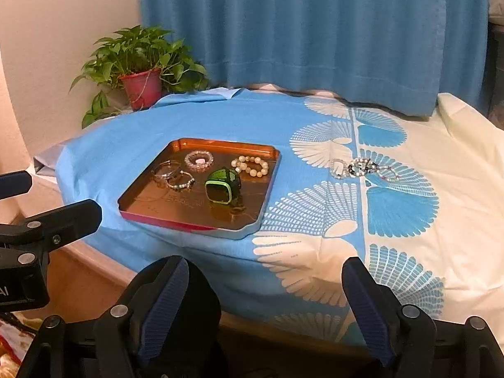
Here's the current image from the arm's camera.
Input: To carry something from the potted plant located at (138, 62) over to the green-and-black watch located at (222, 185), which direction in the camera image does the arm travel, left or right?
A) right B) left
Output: A)
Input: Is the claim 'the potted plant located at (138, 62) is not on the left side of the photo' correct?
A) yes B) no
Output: B)
